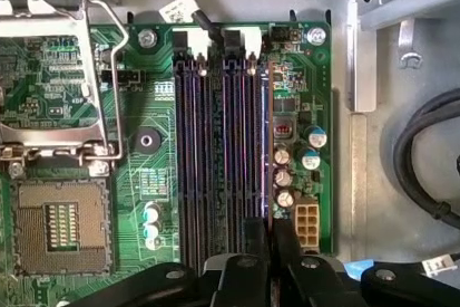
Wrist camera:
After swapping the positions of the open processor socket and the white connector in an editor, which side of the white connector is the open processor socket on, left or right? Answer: Right.
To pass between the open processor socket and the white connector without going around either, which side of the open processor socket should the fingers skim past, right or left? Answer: Right.
